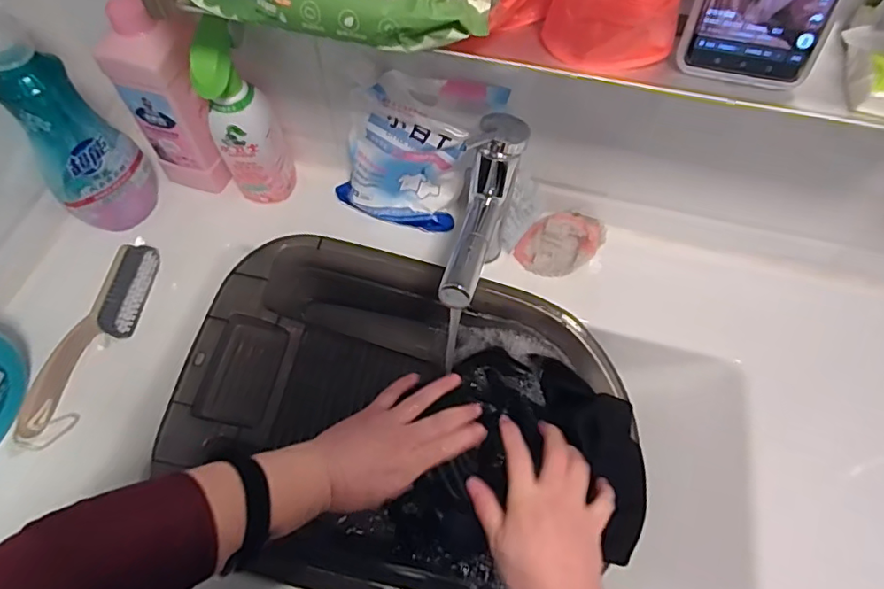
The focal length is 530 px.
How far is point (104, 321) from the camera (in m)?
0.54
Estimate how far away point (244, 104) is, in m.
0.56
